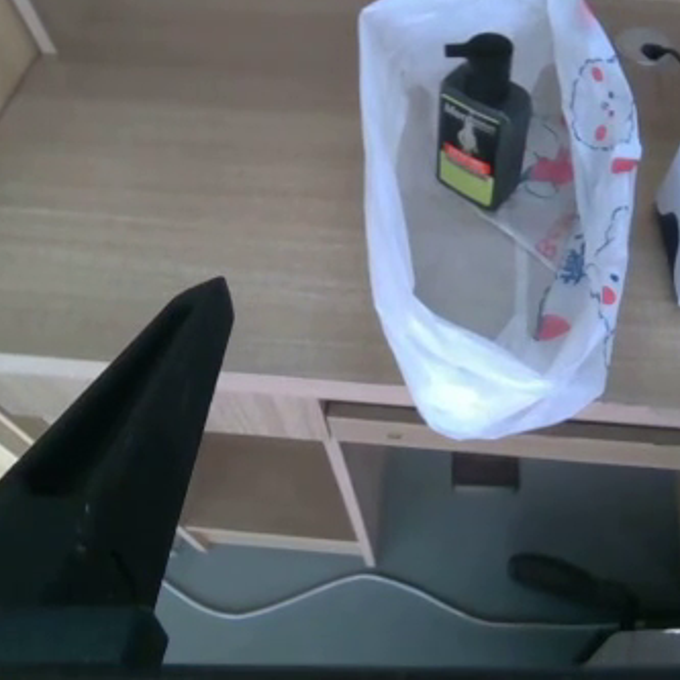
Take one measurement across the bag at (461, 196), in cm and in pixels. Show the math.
Real span ≈ 17.1 cm
Opposite edges: (367, 201), (632, 189)
Apparent span = √((632 − 367)² + (201 − 189)²) = 265 px
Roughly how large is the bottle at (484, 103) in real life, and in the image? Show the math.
Real span ≈ 12.7 cm
Opposite edges: (481, 207), (487, 33)
Apparent span = √((487 − 481)² + (207 − 33)²) = 174 px
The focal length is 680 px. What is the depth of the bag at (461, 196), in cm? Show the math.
Depth = focal length × real span ÷ apparent span = 680 × 17.1 ÷ 265 = 43.9 cm
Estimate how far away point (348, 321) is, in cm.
46.7
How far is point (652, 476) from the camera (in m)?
1.099
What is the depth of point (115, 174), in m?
0.539
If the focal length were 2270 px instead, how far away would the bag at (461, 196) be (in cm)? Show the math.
Depth = focal length × real span ÷ apparent span = 2270 × 17.1 ÷ 265 = 146.5 cm
